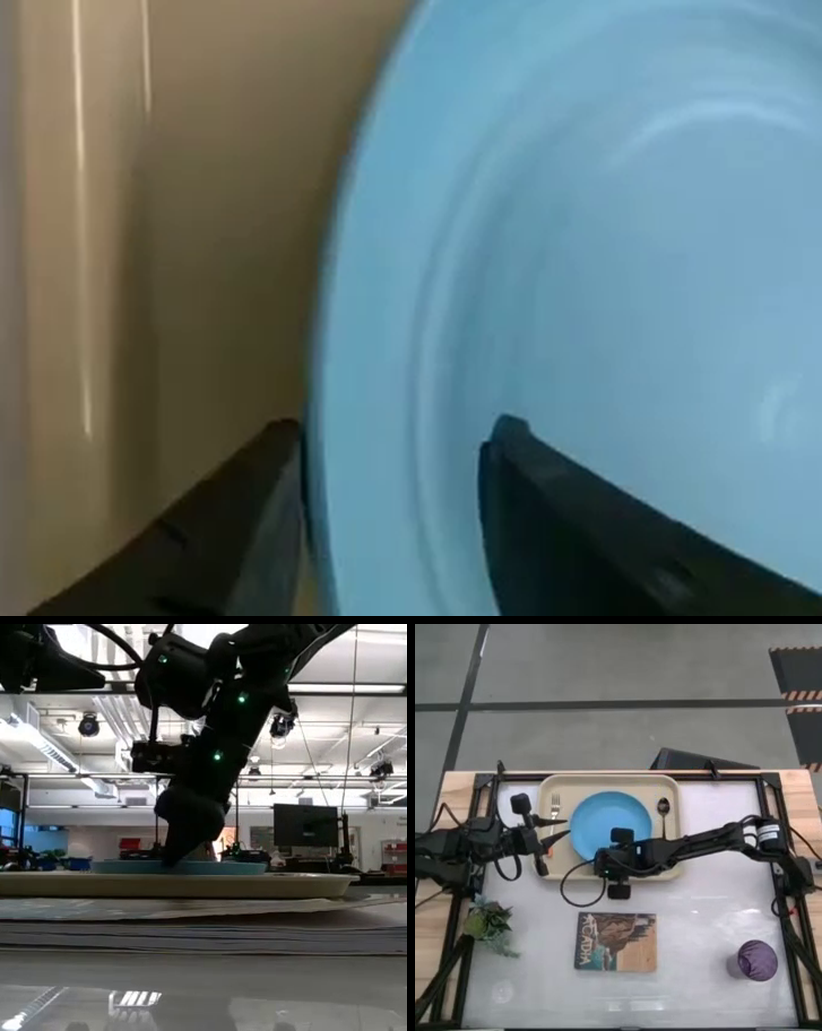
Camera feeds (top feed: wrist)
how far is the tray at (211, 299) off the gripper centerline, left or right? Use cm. left by 3.1 cm
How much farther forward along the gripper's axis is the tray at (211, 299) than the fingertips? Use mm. 29 mm
